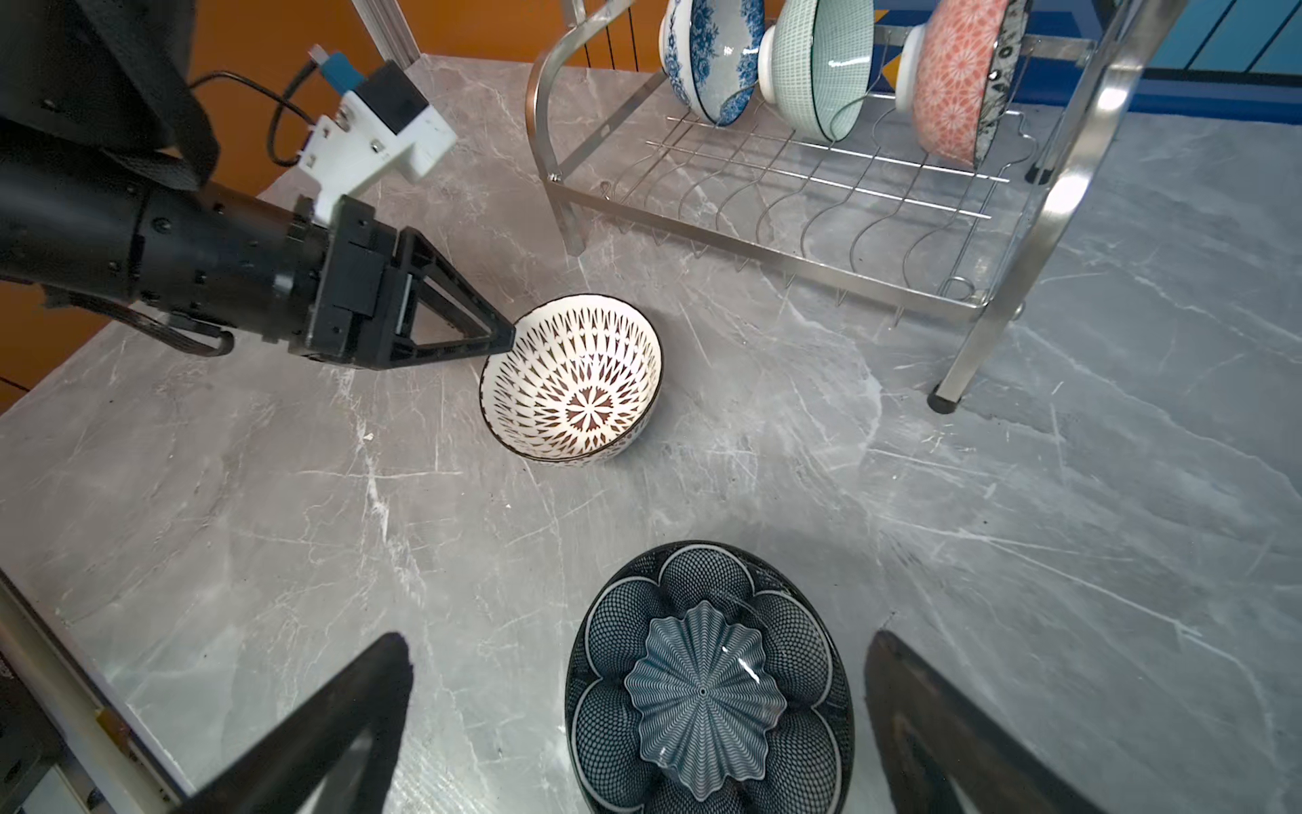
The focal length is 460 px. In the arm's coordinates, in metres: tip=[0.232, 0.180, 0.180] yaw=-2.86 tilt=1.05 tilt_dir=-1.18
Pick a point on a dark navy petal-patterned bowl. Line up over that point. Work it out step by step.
Dark navy petal-patterned bowl: pixel (707, 684)
Spot straight below the gripper: (694, 692)
Error right in the image ≈ 0.006 m
Error up in the image ≈ 0.004 m
Image right, in the arm's axes = (cos(yaw), sin(yaw)) = (cos(-2.86), sin(-2.86)) = (-0.961, -0.278)
Image up, in the arm's axes = (-sin(yaw), cos(yaw)) = (0.278, -0.961)
Move = error right × image right + error up × image up = 0.006 × (-0.961, -0.278) + 0.004 × (0.278, -0.961) = (-0.005, -0.006) m
Target = tip + move = (0.232, 0.180) + (-0.005, -0.006) = (0.227, 0.174) m
Distance to move = √((-0.005)² + (-0.006)²) = 0.008 m
Already lined up (within 0.02 m)? 0.008 < 0.02, so yes
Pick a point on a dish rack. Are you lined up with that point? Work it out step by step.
Dish rack: pixel (1053, 211)
Spot straight below the gripper: (694, 692)
Error right in the image ≈ 0.166 m
Error up in the image ≈ 0.157 m
Image right, in the arm's axes = (cos(yaw), sin(yaw)) = (cos(-2.86), sin(-2.86)) = (-0.961, -0.278)
Image up, in the arm's axes = (-sin(yaw), cos(yaw)) = (0.278, -0.961)
Move = error right × image right + error up × image up = 0.166 × (-0.961, -0.278) + 0.157 × (0.278, -0.961) = (-0.116, -0.197) m
Target = tip + move = (0.232, 0.180) + (-0.116, -0.197) = (0.116, -0.017) m
Distance to move = √((-0.116)² + (-0.197)²) = 0.229 m
Lined up (within 0.02 m)? 0.229 ≥ 0.02, so no
